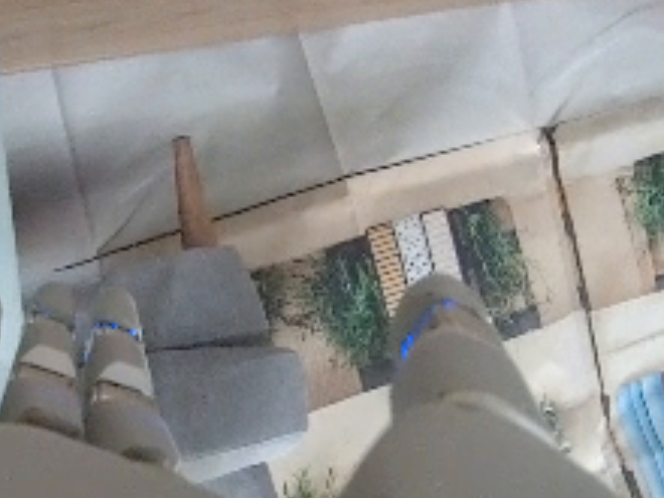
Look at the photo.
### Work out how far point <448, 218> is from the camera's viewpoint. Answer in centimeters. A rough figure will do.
72 centimeters

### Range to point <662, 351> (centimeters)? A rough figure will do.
85 centimeters

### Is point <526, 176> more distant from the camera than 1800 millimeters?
nope

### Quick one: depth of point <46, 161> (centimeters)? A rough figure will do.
60 centimeters

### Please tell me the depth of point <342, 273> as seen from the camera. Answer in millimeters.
661 millimeters

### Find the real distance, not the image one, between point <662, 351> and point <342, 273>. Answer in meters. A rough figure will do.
0.40 meters

